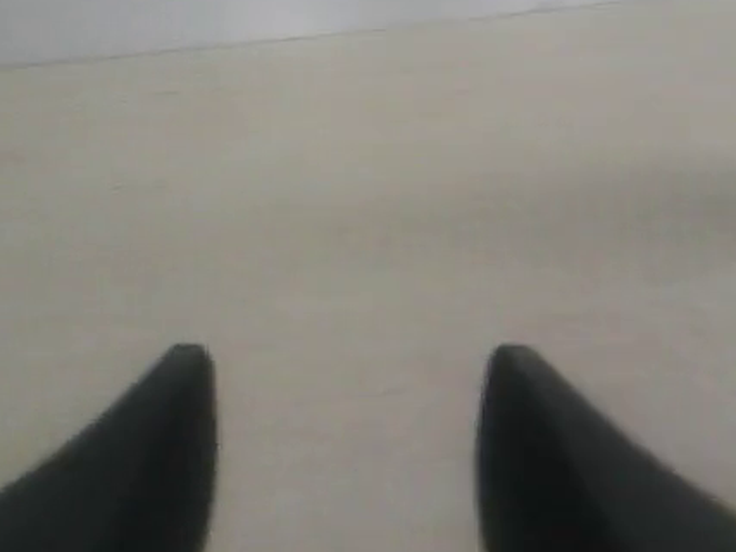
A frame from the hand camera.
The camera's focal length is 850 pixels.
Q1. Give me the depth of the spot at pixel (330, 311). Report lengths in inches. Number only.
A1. 17.2

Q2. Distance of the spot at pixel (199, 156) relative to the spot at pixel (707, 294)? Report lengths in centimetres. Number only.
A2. 30.2

